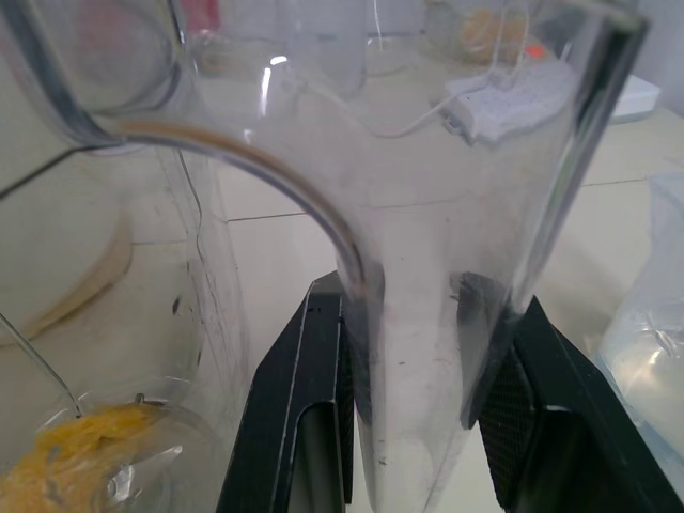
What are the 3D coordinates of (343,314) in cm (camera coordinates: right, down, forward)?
(0.1, 1.0, 7.2)

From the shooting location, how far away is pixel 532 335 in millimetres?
68

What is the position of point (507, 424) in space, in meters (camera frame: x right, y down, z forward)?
(0.026, 0.026, 0.066)

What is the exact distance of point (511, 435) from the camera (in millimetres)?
64

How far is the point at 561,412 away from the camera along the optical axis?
2.28 inches

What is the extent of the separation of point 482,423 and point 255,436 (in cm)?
4.3

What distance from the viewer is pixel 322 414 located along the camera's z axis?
0.060 m

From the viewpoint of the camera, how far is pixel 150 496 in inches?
5.60

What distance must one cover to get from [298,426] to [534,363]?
0.036 meters

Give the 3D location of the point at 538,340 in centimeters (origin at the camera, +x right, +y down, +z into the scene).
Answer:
(3.2, 1.3, 6.7)

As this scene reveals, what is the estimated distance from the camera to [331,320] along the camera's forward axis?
0.070 metres

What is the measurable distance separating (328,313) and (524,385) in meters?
0.032

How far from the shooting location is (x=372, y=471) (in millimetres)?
85

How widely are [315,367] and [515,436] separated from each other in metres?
0.032

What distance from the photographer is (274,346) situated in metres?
0.066

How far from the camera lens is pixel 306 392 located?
0.060 m
